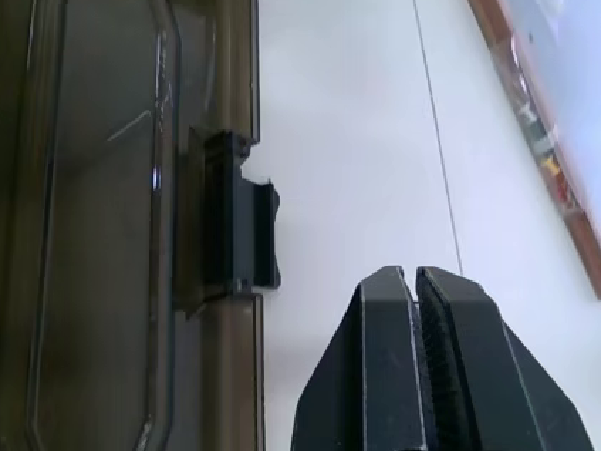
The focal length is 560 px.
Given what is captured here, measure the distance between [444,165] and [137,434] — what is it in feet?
0.706

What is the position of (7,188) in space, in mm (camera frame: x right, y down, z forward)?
(-63, -8, 124)

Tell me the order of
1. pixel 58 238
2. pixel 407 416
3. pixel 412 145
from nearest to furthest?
pixel 407 416, pixel 58 238, pixel 412 145

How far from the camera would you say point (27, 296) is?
0.406 feet

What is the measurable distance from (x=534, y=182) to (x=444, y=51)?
0.120 m

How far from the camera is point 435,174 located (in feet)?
0.940

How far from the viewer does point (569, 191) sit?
1.254 ft

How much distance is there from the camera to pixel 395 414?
0.060m

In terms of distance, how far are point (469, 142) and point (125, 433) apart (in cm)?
25.6

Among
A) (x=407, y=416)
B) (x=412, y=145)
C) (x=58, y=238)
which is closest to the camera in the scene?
(x=407, y=416)

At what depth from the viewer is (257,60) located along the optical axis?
19.0 cm

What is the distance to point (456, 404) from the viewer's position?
6.3 centimetres

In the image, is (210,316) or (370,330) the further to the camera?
(210,316)

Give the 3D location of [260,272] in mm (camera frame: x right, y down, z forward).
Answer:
(-11, 14, 163)

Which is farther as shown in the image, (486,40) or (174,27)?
(486,40)

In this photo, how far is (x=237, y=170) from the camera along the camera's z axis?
160 millimetres

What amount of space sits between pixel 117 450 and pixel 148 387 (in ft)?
0.054

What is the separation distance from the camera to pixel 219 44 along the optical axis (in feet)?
0.596

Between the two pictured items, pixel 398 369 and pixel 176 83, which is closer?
pixel 398 369

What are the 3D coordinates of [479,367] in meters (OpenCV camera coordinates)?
(0.021, 0.017, 0.065)

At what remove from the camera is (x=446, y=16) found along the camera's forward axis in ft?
1.122
